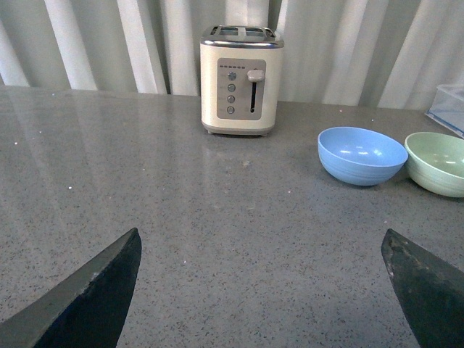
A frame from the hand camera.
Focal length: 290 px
- the toaster separation from fingertips: 444 mm
